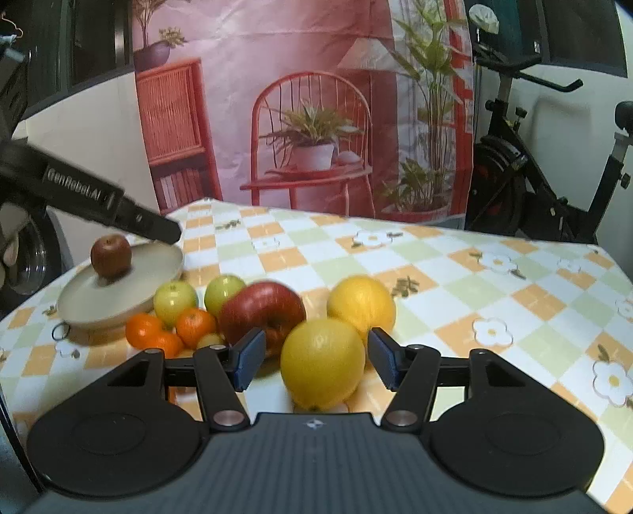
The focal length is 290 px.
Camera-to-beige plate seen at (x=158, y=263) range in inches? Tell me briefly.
The beige plate seen at (x=158, y=263) sits about 15.3 inches away.

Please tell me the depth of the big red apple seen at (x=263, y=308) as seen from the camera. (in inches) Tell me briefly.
About 8.6 inches from the camera.

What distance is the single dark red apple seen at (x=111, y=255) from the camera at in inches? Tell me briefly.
I'd estimate 13.5 inches.

